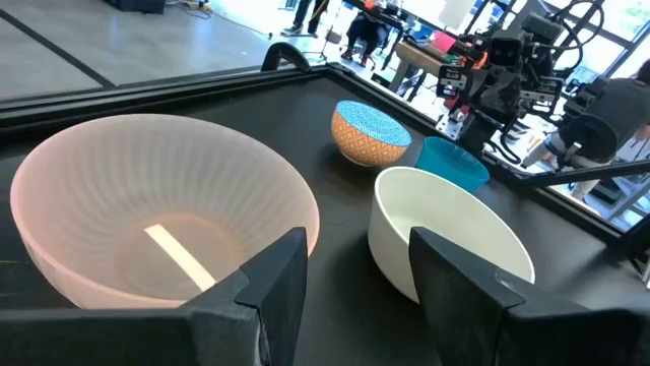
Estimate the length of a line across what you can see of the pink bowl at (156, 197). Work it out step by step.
True span: about 16.2 cm
Opposite edges: (29, 254), (278, 155)
Apparent span = sqrt((278 - 29)^2 + (254 - 155)^2) = 268 px
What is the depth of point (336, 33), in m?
3.192
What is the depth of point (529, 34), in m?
0.507
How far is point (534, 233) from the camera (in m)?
0.538
